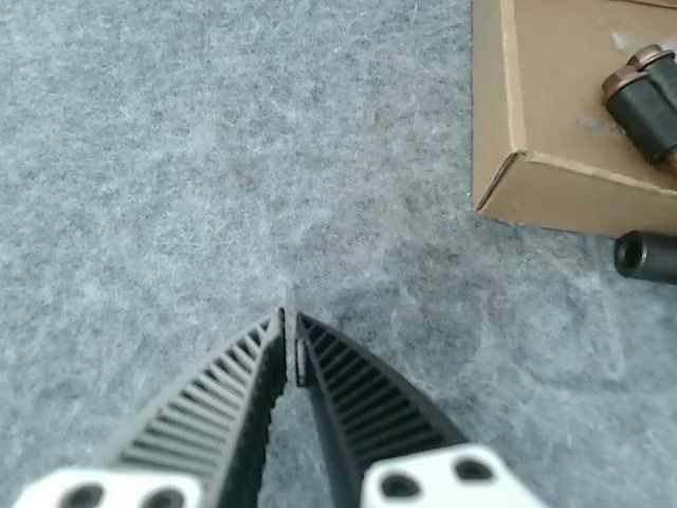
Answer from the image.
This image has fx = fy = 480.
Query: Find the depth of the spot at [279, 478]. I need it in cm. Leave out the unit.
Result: 14.1
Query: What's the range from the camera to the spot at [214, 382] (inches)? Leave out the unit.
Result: 4.0
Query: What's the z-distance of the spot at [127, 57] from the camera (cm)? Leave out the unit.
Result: 19.9
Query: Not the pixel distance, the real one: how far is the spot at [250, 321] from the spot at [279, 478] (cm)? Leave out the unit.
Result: 4.9
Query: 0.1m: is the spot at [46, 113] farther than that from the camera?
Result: yes
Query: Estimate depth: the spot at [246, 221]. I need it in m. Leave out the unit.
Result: 0.172
